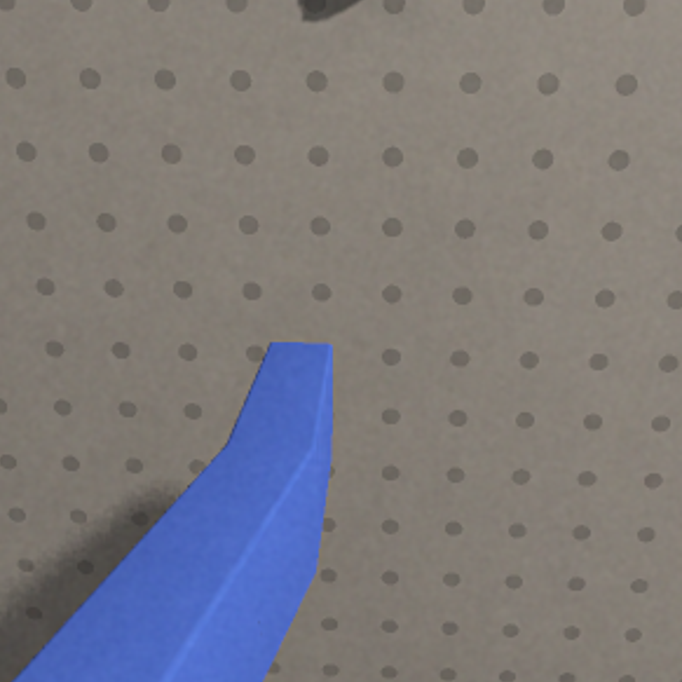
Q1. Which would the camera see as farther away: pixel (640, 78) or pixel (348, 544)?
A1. pixel (348, 544)

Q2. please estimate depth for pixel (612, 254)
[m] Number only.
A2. 0.267

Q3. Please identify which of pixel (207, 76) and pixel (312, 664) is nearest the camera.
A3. pixel (207, 76)

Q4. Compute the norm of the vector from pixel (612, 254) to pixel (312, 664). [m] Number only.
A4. 0.156

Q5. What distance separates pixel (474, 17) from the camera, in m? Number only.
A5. 0.245

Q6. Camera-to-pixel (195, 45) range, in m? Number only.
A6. 0.254

